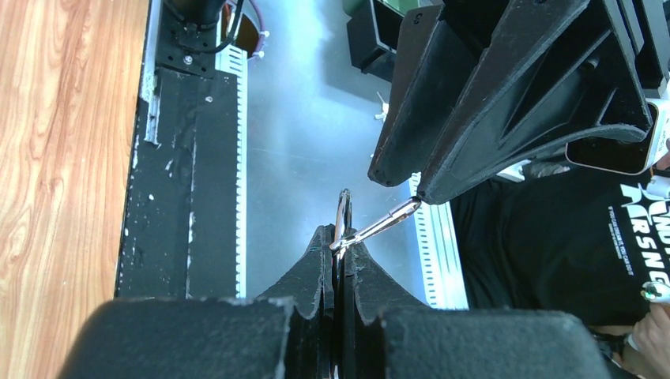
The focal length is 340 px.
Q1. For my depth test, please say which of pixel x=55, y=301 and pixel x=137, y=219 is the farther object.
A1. Pixel x=137, y=219.

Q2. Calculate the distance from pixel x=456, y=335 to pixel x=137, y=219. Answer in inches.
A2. 15.3 in.

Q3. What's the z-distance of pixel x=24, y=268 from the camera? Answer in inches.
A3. 11.4 in.

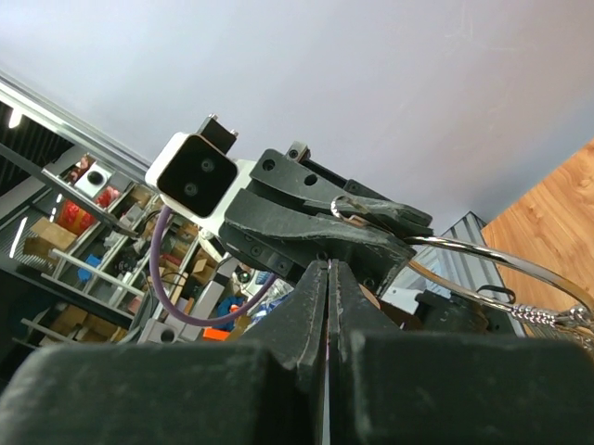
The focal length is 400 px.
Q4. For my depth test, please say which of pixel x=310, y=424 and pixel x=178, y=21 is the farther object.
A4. Pixel x=178, y=21.

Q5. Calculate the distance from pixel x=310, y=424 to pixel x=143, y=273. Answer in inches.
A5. 176.8 in.

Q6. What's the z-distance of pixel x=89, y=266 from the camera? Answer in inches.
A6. 161.9 in.

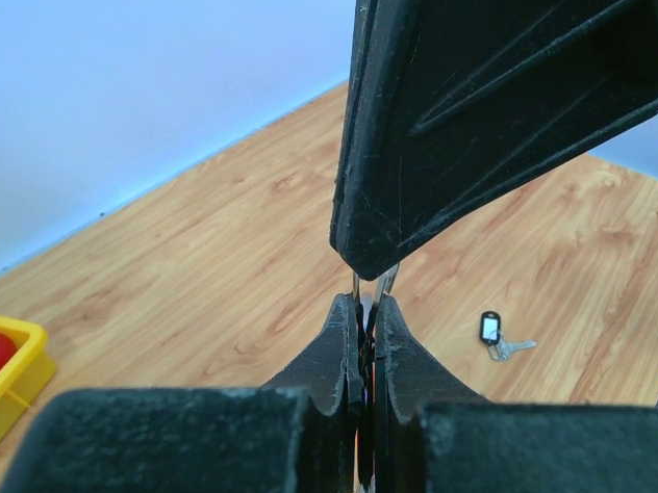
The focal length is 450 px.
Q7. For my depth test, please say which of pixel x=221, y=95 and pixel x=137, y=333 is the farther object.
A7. Pixel x=221, y=95.

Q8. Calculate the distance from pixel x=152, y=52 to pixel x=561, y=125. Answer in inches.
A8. 27.1 in.

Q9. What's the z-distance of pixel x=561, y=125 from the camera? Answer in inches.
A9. 3.7 in.

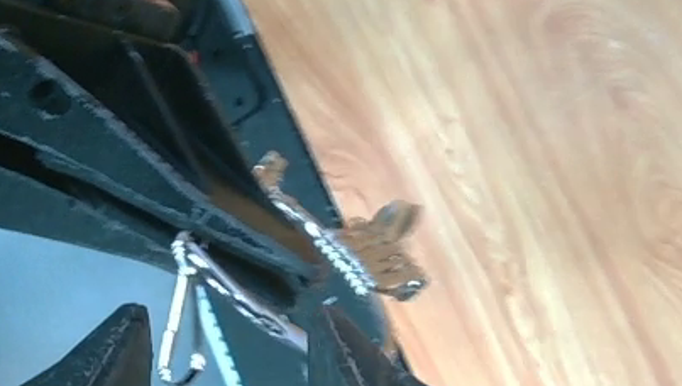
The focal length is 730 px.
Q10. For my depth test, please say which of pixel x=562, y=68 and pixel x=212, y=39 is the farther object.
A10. Pixel x=212, y=39.

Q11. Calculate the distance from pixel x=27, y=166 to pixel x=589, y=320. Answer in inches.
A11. 13.3 in.

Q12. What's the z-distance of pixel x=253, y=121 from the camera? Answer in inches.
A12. 19.8 in.

